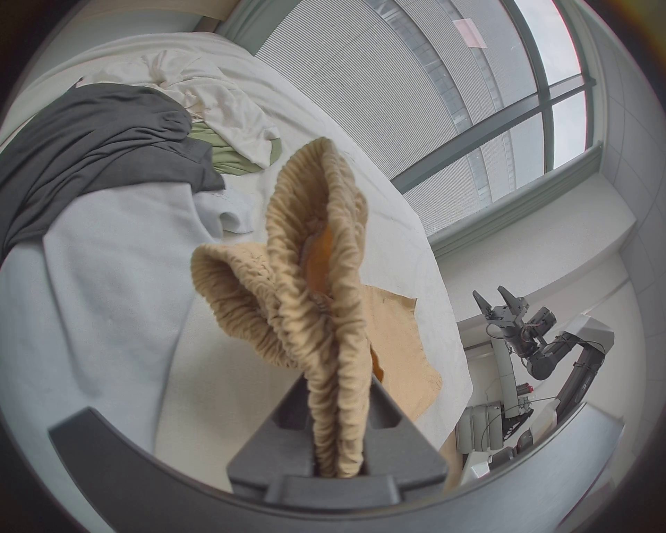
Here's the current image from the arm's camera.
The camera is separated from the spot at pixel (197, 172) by 0.14 m.
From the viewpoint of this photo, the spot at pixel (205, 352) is 0.12 m away.
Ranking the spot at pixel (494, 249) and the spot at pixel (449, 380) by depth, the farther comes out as the spot at pixel (494, 249).
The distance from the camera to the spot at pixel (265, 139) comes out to 0.25 m.
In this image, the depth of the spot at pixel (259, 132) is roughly 0.24 m.
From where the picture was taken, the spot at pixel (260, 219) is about 0.21 m away.
